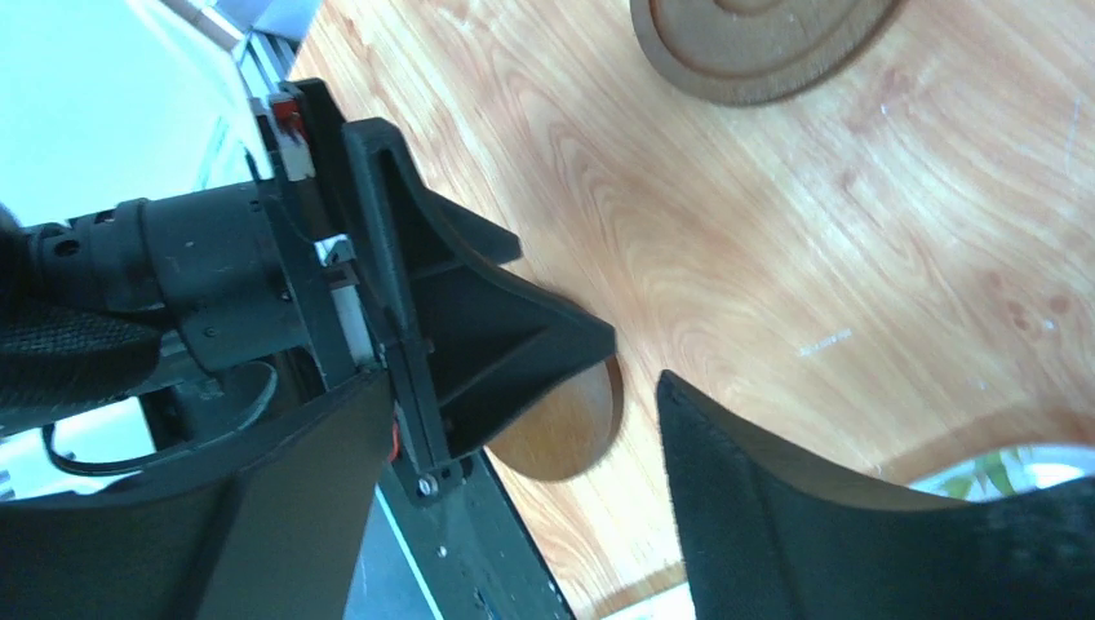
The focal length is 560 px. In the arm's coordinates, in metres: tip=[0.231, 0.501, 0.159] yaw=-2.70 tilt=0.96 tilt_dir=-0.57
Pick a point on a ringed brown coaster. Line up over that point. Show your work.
Ringed brown coaster: at (739, 51)
Going straight down, the gripper lands at: (709, 325)
Gap right in the image ~ 0.016 m
Gap up in the image ~ 0.115 m
Image right, in the arm's axes = (cos(yaw), sin(yaw)) = (cos(-2.70), sin(-2.70)) = (-0.904, -0.427)
Image up, in the arm's axes = (-sin(yaw), cos(yaw)) = (0.427, -0.904)
Move = gap right * image right + gap up * image up = 0.016 * (-0.904, -0.427) + 0.115 * (0.427, -0.904) = (0.035, -0.111) m
Goal = tip + move = (0.231, 0.501) + (0.035, -0.111) = (0.266, 0.390) m
Distance to move = sqrt(0.035**2 + (-0.111)**2) = 0.116 m
Lined up to begin with (within 0.02 m)? 0.116 >= 0.02, so no
